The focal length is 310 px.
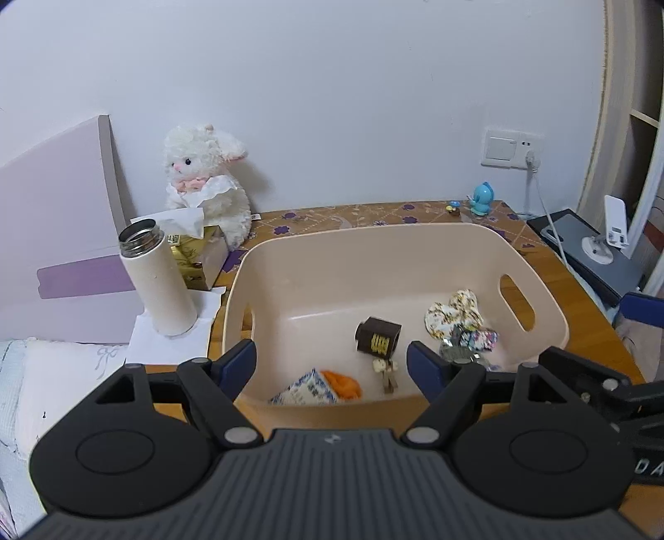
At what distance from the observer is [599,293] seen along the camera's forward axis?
48.4 centimetres

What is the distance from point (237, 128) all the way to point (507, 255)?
503 mm

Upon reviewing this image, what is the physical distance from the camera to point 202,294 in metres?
0.43

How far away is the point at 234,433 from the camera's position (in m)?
0.06

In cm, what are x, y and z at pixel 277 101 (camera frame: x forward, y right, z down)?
(50.0, -10.6, -31.2)

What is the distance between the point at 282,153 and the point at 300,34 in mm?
238

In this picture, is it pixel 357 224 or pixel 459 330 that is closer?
pixel 459 330

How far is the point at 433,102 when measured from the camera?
52.3cm

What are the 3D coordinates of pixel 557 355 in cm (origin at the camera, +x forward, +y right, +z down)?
(11.6, 10.6, 4.0)

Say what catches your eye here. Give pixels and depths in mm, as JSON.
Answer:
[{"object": "blue toy", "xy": [482, 198], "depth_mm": 578}, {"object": "patterned packet", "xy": [478, 338], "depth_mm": 325}, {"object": "blue-white packet", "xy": [305, 389], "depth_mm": 281}, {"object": "beige plastic basket", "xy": [333, 246], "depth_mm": 352}, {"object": "dark brown cube", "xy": [378, 336], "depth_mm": 330}, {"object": "tissue box", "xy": [195, 249], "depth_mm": 432}]

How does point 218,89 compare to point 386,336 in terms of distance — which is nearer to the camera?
point 386,336

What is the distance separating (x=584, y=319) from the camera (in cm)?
36.2

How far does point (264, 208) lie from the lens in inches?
25.09

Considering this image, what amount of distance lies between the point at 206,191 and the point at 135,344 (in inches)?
10.31

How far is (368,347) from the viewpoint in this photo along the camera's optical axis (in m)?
0.34

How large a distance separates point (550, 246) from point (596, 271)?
132 millimetres

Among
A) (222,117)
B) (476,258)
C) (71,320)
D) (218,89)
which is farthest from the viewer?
(71,320)

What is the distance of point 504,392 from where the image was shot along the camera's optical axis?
0.09 metres
